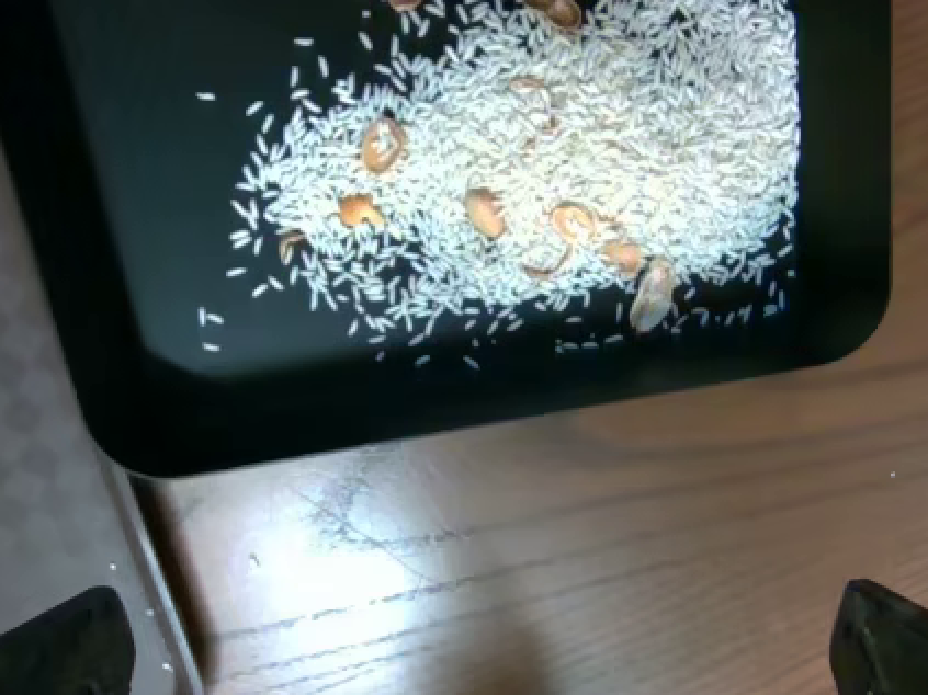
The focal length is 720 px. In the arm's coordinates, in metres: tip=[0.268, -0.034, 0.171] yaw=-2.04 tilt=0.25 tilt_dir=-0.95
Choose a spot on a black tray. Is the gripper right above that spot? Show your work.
Black tray: at (126, 152)
Going straight down, the gripper lands at: (412, 381)
Error right in the image ≈ -0.097 m
Error up in the image ≈ 0.083 m
Image right, in the arm's axes = (cos(yaw), sin(yaw)) = (cos(-2.04), sin(-2.04)) = (-0.452, -0.892)
Image up, in the arm's axes = (-sin(yaw), cos(yaw)) = (0.892, -0.452)
Move = error right * image right + error up * image up = -0.097 * (-0.452, -0.892) + 0.083 * (0.892, -0.452) = (0.118, 0.049) m
Target = tip + move = (0.268, -0.034) + (0.118, 0.049) = (0.386, 0.015) m
Length of the move = sqrt(0.118^2 + 0.049^2) = 0.128 m
Lined up (within 0.02 m)? 0.128 >= 0.02, so no
